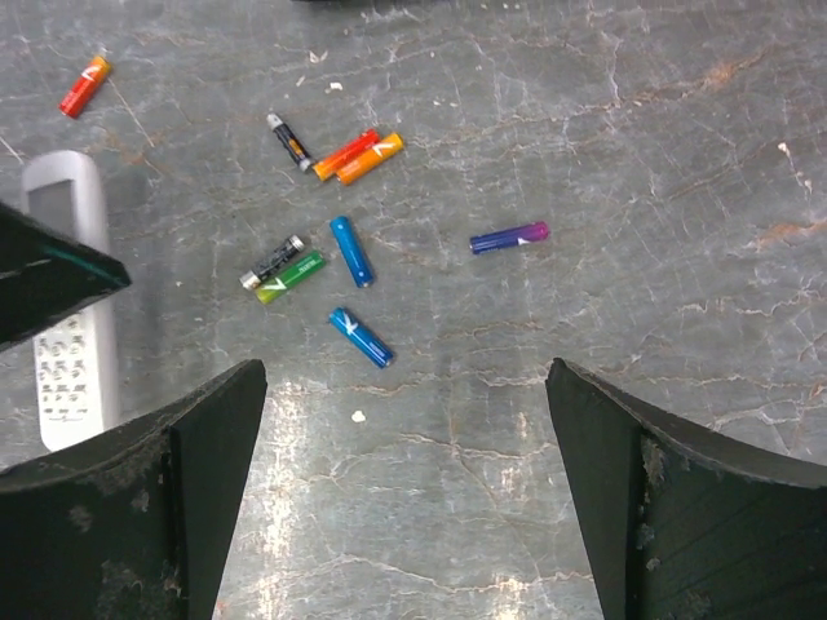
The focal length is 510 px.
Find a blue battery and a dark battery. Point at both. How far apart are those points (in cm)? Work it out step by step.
Blue battery: at (343, 319), depth ~ 28.4 cm
Dark battery: at (282, 255), depth ~ 29.2 cm
Gap across the image ~ 5.2 cm
Depth gap = 29.2 - 28.4 = 0.8 cm
Distance = sqrt(gap across the image**2 + depth gap**2) = sqrt(5.2**2 + 0.8**2) = 5.3 cm
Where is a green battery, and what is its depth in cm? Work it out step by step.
Position in the image: (274, 287)
Opposite edges: (259, 297), (322, 257)
Size in pixels = sqrt((322 - 259)**2 + (297 - 257)**2) = 75 px
Physical size ~ 4.3 cm
Depth = focal length * physical size / size in pixels = 510 * 4.3 / 75 = 29.2 cm
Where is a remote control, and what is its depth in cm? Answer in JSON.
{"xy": [75, 354], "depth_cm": 22.7}
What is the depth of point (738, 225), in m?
0.283
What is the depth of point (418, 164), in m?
0.303
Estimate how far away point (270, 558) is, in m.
0.278
